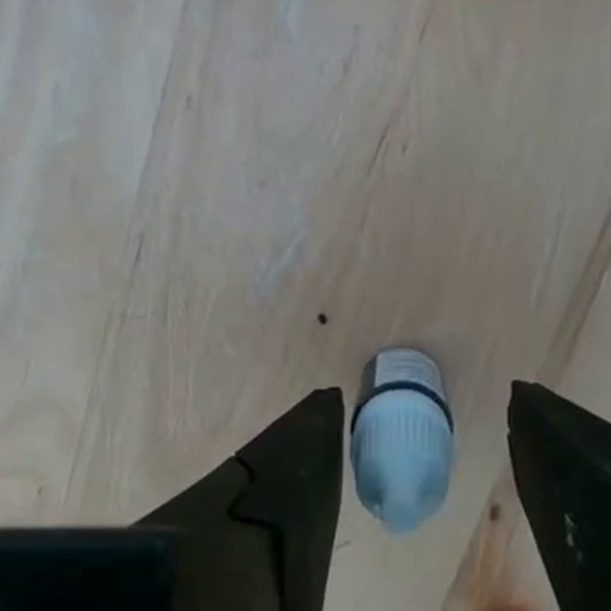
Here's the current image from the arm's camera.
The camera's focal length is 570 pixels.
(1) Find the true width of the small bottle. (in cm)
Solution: 1.7
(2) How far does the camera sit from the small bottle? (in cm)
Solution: 9.7
